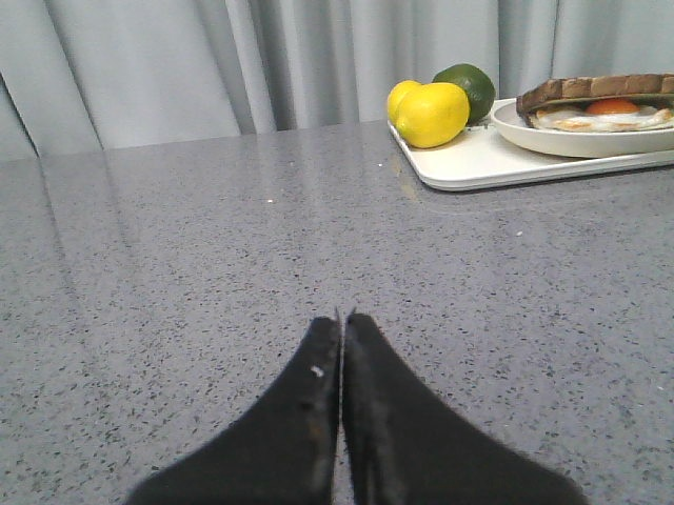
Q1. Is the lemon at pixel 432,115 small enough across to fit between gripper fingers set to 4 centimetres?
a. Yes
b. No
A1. b

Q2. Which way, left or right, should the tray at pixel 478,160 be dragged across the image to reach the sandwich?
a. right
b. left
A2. a

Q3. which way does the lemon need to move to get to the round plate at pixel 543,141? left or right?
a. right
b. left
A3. a

